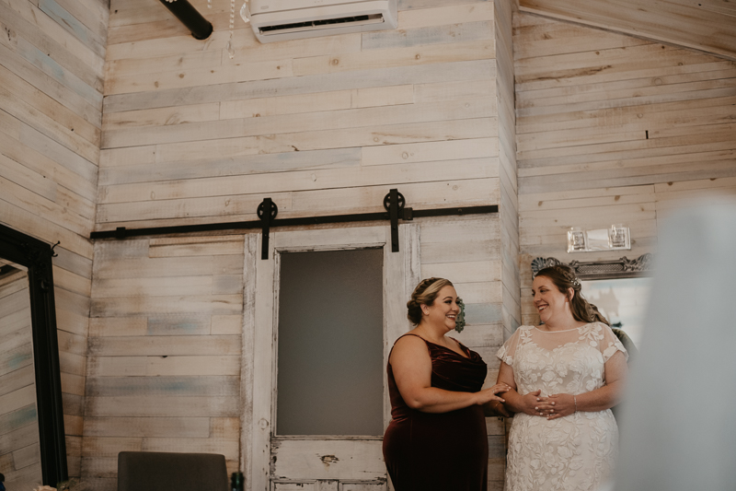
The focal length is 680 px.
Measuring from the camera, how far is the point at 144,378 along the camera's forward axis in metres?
3.63

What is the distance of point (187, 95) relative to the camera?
394 centimetres

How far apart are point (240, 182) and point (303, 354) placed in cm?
101

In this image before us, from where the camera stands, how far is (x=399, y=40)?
3697 mm

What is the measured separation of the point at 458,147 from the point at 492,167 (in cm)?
21

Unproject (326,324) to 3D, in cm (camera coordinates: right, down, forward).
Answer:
(-21, 40, 347)

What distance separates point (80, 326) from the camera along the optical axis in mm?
3699

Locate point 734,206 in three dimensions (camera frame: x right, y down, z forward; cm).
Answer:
(40, -4, 74)

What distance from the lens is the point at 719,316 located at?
73 centimetres

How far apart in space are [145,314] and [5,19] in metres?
1.62

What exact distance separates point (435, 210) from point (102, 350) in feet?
6.46

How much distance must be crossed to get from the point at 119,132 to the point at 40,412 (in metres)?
1.69

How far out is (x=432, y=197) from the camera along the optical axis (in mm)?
3471

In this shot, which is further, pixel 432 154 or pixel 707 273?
pixel 432 154

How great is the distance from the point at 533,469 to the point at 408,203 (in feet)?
4.70

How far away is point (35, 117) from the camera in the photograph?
343cm

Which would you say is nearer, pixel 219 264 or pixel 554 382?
pixel 554 382

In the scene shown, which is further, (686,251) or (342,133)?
(342,133)

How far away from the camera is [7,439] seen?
2.82 meters

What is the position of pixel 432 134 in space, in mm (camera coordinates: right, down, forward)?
(338, -575, 3539)

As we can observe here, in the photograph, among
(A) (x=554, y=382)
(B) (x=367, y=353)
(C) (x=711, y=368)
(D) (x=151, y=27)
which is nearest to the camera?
(C) (x=711, y=368)

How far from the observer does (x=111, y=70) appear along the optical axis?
408 cm

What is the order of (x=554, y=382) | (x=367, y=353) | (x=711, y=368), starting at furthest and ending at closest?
(x=367, y=353), (x=554, y=382), (x=711, y=368)
